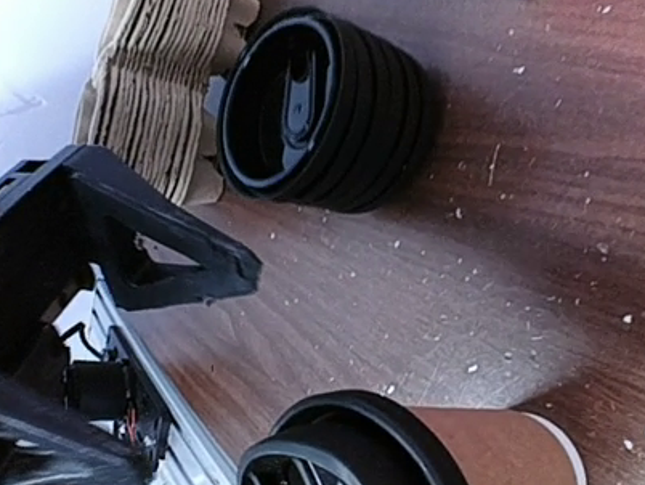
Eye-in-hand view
farther from camera: the spot at [36, 175] than the cup near [499, 482]?
Answer:
yes
How far does the spot at [464, 225] lie from the point of view of this shot?
Answer:
about 0.235 meters
Looking at this photo, what's the depth of the spot at [137, 145]?
Answer:
about 0.358 meters
how far is it the cup near [499, 482] to the spot at [464, 225]
Answer:
about 0.127 meters
